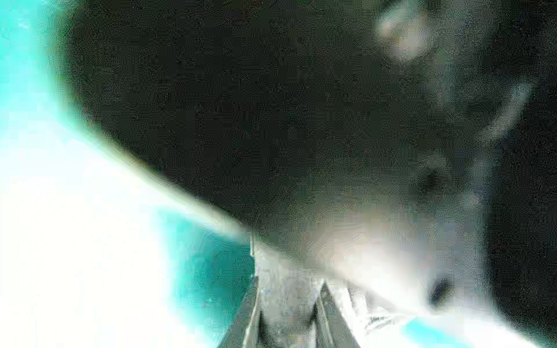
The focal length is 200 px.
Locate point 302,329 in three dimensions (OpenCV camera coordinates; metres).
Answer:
(0.008, 0.048, 0.064)

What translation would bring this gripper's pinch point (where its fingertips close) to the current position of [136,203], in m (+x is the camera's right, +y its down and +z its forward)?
(-0.078, -0.035, 0.011)

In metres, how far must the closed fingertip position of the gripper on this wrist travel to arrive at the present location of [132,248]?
0.081

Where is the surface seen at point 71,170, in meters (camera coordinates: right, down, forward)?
(-0.101, -0.001, 0.094)

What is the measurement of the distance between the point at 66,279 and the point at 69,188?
0.129ft

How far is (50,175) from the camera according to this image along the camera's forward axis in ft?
0.298

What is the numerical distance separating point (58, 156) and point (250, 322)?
0.370 feet

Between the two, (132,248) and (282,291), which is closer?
(282,291)

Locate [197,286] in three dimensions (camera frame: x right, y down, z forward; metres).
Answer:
(-0.049, 0.065, 0.118)

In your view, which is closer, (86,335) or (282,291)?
(282,291)

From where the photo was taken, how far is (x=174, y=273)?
0.113 m

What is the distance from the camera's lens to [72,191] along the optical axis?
94 mm

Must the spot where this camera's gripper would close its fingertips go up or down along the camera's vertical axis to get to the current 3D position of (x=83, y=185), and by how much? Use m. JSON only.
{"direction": "up", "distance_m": 0.044}

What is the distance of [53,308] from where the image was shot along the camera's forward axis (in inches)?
3.46

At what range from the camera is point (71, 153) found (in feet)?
0.309

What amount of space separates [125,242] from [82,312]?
3.2cm

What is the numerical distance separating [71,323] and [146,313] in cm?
2.9

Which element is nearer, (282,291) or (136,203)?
(282,291)

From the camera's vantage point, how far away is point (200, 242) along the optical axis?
121 millimetres

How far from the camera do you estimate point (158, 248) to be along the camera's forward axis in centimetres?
11.0

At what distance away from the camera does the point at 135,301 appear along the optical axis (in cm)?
10.3

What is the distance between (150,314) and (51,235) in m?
0.059

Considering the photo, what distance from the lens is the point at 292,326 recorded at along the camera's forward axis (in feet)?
0.210

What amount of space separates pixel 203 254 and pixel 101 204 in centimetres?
5.8
